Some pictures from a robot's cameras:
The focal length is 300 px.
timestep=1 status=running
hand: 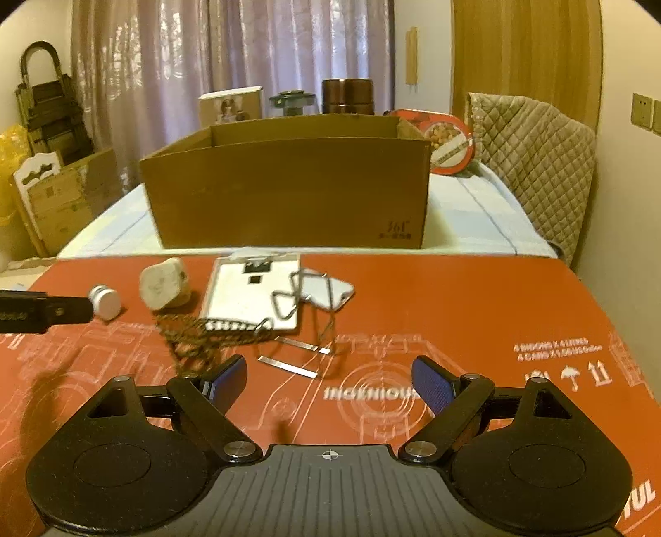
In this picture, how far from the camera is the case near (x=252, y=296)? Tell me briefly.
Roughly 27.6 cm from the viewpoint.
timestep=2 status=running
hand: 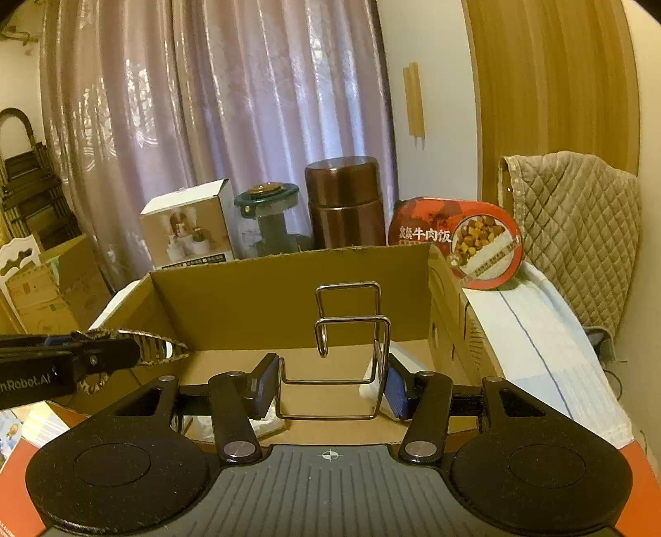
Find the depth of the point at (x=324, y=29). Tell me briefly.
Looks like 92.2 cm.
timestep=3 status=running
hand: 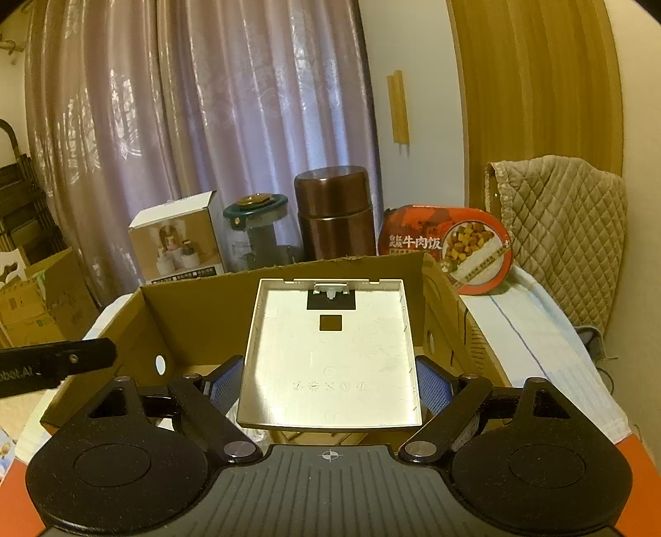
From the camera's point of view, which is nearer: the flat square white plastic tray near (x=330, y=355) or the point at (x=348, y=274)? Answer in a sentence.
The flat square white plastic tray near (x=330, y=355) is in front.
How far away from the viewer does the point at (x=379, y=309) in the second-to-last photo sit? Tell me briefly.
It's roughly 33.0 cm from the lens.
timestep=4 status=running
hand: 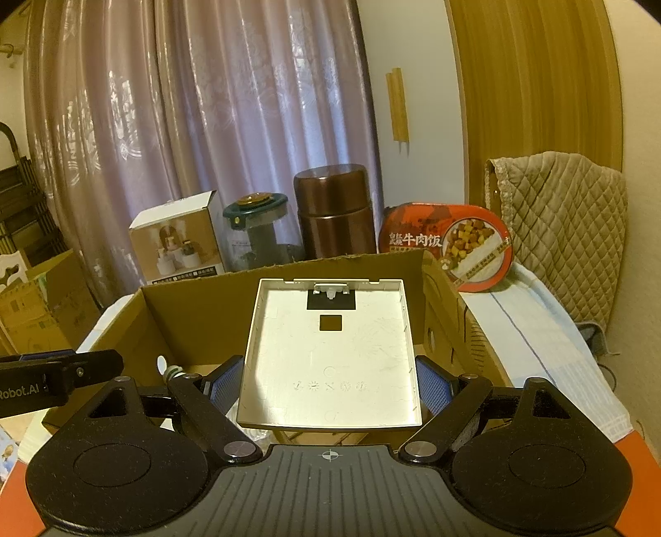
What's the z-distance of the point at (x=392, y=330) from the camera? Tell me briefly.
Roughly 14.8 cm from the viewpoint.
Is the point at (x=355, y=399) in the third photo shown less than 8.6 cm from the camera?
no
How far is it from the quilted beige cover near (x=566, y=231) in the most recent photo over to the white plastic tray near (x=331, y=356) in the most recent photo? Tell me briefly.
Best guess: 59.6 cm.
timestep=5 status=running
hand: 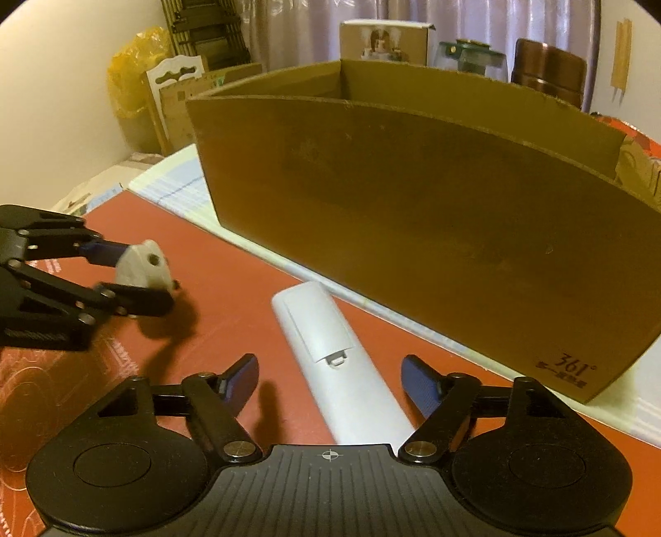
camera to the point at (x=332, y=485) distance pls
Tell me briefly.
Approximately 4.8 cm.
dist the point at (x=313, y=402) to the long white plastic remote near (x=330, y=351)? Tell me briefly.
Best guess: 3.0 cm.
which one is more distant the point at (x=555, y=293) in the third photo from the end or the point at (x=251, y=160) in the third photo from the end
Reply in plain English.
Farther: the point at (x=251, y=160) in the third photo from the end
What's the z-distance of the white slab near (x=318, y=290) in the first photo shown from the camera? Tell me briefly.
28.3 cm or so.
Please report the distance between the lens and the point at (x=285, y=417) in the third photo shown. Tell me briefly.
12.0 cm.
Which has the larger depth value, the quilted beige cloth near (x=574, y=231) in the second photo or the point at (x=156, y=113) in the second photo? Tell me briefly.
The point at (x=156, y=113) in the second photo.
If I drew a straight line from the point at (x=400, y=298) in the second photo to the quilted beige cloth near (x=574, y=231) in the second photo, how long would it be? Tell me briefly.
Around 42.3 cm, point to point.
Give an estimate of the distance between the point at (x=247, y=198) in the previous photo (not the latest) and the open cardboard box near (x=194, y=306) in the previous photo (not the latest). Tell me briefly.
Best guess: 19.1 cm.
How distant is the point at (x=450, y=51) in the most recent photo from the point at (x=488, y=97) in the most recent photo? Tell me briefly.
Straight line: 15.9 cm.
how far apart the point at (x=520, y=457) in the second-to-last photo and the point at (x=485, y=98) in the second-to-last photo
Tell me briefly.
Around 57.1 cm, point to point.
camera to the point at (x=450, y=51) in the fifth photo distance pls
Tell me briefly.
It's 30.9 cm away.
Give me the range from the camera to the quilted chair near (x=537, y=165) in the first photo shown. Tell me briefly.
Looks like 60.3 cm.
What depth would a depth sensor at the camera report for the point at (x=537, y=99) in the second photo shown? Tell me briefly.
The depth is 39.0 cm.
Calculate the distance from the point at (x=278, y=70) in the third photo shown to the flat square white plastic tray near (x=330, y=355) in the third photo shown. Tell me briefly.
Approximately 129.7 cm.
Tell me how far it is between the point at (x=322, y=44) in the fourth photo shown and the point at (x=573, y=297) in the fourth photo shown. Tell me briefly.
Approximately 125.7 cm.
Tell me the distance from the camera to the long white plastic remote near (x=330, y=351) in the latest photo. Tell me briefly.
The depth is 16.2 cm.
